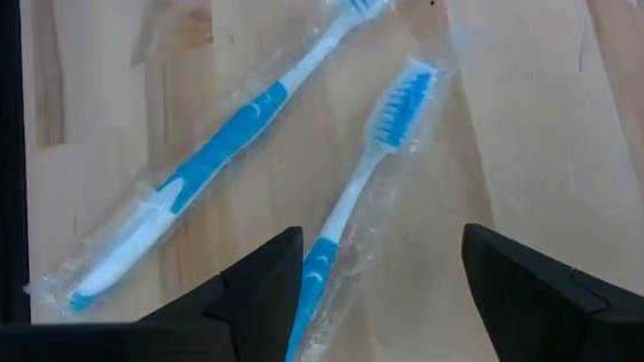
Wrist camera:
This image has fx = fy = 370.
For the fingers to point right at the toothbrush at (225,141), the wrist-cam view says move up.
Measured along the approach axis, the fingertips are short of the toothbrush at (225,141) by 3 centimeters.
For alignment with the toothbrush at (225,141), the direction of travel is left.
